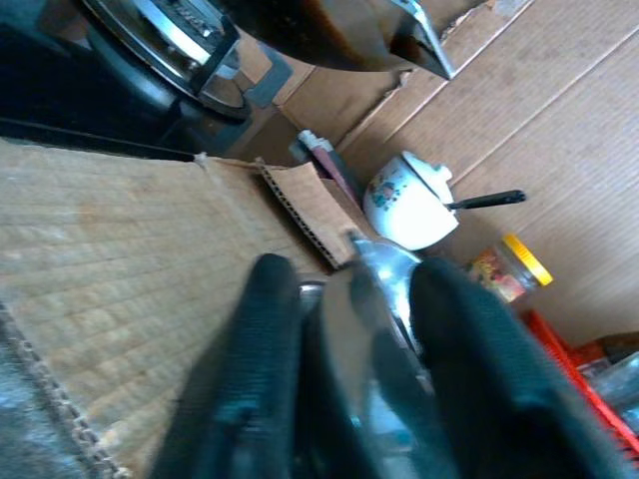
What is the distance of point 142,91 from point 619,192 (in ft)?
1.786

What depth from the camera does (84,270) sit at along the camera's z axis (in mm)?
122

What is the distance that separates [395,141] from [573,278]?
0.979 ft

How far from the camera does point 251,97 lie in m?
0.461

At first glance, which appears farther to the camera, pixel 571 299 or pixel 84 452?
pixel 571 299

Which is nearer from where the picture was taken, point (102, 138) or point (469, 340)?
point (469, 340)

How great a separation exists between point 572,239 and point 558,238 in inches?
0.63

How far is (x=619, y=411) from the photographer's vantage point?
363 millimetres

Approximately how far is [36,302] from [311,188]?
0.280 metres

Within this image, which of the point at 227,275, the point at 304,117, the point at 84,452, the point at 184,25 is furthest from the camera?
the point at 304,117

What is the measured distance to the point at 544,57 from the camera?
51.5 centimetres

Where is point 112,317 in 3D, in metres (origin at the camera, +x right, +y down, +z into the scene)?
(-0.060, 0.024, 0.118)

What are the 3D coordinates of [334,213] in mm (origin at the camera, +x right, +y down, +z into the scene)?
(14, -19, 366)

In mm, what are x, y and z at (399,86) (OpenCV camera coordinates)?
(114, -209, 572)

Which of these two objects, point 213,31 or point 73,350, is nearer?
point 73,350

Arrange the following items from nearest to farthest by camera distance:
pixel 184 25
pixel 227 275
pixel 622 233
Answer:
pixel 227 275
pixel 184 25
pixel 622 233

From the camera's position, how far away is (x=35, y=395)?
9.4 centimetres

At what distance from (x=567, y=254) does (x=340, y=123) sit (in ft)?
1.172

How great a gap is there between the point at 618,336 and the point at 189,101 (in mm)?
496

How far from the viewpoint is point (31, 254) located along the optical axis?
0.111m

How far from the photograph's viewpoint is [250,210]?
0.822 feet

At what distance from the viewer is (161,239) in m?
0.162

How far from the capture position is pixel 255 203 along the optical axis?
264 millimetres
